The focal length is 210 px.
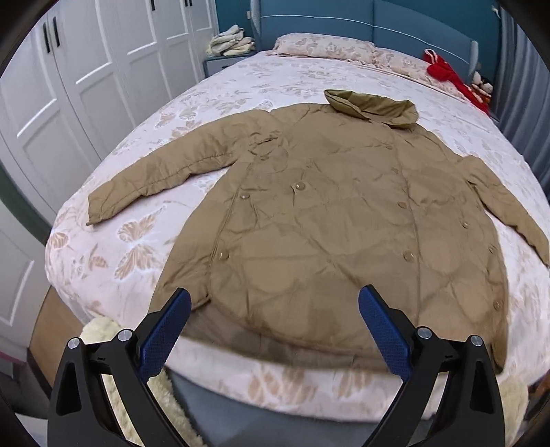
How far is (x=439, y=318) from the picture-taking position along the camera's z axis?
0.15m

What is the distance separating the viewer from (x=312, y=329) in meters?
0.16

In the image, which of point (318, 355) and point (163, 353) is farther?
point (318, 355)

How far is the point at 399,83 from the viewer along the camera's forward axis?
2.507 feet

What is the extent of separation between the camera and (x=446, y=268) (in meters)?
0.18

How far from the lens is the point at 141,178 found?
1.041 ft

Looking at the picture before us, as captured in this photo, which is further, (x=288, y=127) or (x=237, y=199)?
(x=288, y=127)

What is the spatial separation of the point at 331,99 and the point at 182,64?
1.51 m

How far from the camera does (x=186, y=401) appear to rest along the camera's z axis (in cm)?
17.5

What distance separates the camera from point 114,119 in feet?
2.76

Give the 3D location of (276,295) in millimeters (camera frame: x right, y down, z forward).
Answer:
(0, 57, 183)

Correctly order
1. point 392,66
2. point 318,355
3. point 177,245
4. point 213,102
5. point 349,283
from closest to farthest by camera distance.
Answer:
point 318,355, point 349,283, point 177,245, point 213,102, point 392,66

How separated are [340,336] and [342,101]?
0.47m

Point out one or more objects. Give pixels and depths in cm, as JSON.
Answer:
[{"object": "bed", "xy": [103, 254], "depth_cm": 26.7}]

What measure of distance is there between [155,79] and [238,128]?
4.173 ft

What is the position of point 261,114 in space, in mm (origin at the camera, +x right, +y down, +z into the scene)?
(-33, -264, 432)

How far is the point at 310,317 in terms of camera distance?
16.7cm

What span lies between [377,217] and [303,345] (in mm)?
162
